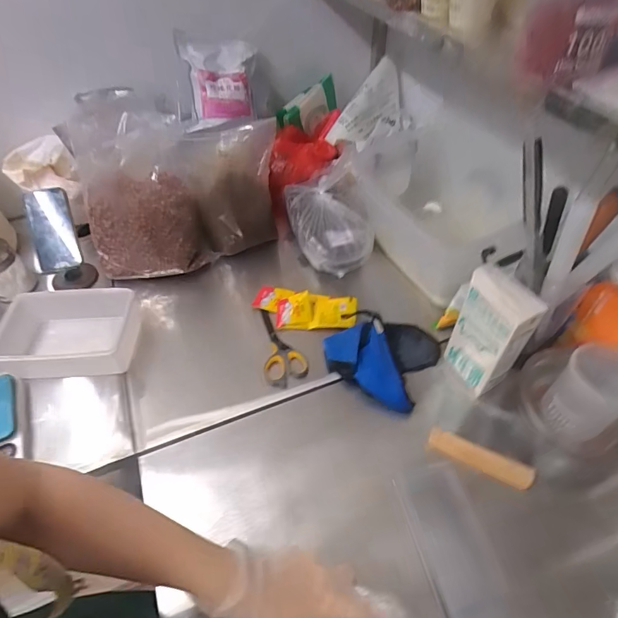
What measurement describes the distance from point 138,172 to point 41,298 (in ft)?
1.007

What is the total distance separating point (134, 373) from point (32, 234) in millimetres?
348

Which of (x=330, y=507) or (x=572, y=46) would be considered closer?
(x=572, y=46)

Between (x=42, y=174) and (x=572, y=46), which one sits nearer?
(x=572, y=46)

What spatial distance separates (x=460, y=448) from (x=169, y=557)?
1.465 ft

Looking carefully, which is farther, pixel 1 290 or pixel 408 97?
pixel 408 97

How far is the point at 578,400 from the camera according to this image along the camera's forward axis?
611 millimetres

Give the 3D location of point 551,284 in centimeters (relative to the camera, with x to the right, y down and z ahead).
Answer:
(36.0, -3.6, 61.6)

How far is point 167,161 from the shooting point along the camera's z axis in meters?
0.832

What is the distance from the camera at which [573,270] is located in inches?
23.64

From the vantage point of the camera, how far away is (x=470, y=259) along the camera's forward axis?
2.381ft

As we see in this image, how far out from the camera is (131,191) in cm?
82.4

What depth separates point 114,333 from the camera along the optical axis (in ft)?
2.671

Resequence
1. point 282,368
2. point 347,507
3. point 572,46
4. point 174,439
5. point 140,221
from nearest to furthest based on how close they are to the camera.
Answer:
point 572,46 < point 347,507 < point 174,439 < point 282,368 < point 140,221

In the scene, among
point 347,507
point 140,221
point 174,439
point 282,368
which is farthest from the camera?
point 140,221

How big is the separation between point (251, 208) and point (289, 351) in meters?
0.340

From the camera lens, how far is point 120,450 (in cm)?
65.3

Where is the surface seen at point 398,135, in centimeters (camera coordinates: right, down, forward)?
(19.7, -38.2, 91.6)

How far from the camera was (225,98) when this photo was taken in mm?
927

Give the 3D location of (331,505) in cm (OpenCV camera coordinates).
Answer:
(3.2, 28.0, 59.3)

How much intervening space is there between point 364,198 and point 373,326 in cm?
38.8

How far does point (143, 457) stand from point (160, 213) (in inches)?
17.76

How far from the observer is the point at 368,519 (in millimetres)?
569
